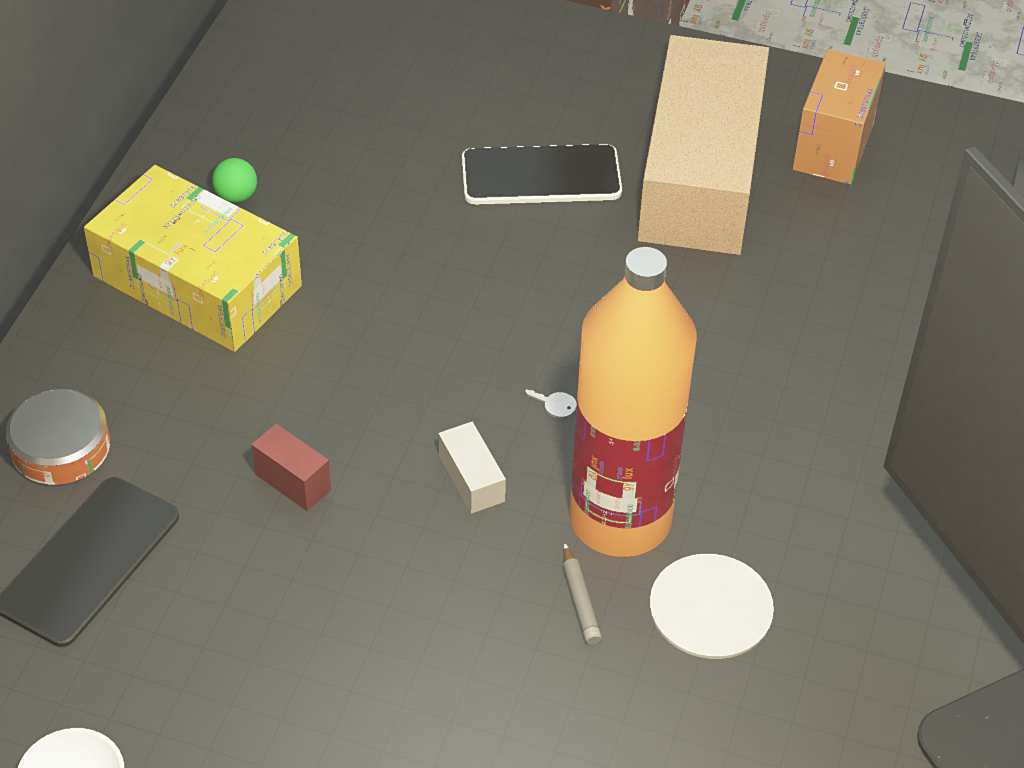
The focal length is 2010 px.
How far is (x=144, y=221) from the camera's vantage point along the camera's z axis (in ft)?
6.048

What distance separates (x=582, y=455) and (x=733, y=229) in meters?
0.375

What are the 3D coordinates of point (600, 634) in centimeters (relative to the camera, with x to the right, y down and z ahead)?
(7.2, 20.3, 162.9)

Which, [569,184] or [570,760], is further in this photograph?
[569,184]

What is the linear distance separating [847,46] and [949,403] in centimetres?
187.5

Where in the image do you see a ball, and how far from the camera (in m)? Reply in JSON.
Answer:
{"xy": [234, 180], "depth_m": 1.924}

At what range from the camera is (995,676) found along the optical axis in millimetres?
1622

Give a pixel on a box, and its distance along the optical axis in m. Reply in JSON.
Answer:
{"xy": [194, 257], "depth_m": 1.815}

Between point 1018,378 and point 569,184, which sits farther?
point 569,184

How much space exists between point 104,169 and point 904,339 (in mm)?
849

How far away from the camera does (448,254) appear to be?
6.288 ft

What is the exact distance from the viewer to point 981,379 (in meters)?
1.461

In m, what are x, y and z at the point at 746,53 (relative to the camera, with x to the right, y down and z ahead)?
(0.232, -0.326, 1.989)

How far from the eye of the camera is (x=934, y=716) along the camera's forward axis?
1585 millimetres

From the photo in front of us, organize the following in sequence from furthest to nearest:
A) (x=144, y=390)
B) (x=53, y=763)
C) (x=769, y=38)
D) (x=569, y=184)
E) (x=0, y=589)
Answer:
(x=769, y=38) > (x=569, y=184) > (x=144, y=390) > (x=0, y=589) > (x=53, y=763)

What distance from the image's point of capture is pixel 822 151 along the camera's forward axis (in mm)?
1970

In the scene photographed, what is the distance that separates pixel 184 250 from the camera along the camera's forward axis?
1821mm

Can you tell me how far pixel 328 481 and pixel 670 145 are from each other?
47.1 cm

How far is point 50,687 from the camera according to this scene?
1.598 meters
